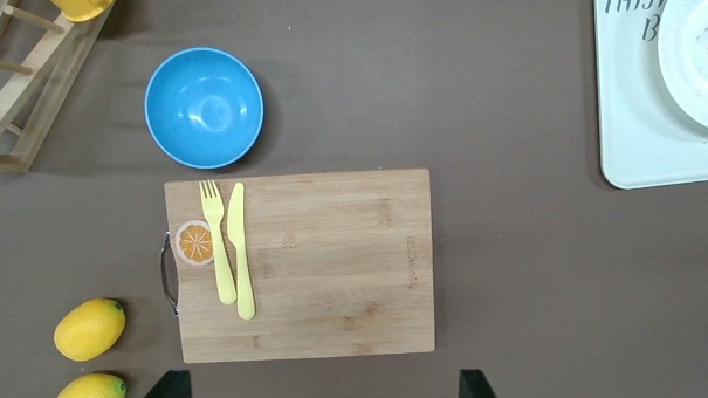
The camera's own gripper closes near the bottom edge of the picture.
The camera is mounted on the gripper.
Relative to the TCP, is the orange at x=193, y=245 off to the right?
nope

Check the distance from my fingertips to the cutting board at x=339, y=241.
40.5 centimeters

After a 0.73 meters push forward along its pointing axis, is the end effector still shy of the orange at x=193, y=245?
nope

